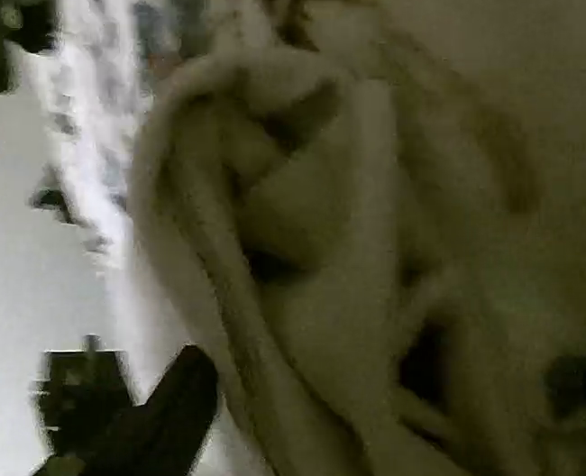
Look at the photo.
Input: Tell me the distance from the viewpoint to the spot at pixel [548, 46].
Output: 0.083 m
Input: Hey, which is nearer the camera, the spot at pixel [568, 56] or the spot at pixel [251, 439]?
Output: the spot at pixel [568, 56]
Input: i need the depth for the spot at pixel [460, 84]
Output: 0.104 m
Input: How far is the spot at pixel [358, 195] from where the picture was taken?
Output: 0.110 m
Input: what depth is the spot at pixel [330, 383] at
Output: 0.109 m
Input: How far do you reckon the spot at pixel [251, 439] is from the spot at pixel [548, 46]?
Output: 0.096 m
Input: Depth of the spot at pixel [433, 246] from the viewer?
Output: 0.109 m
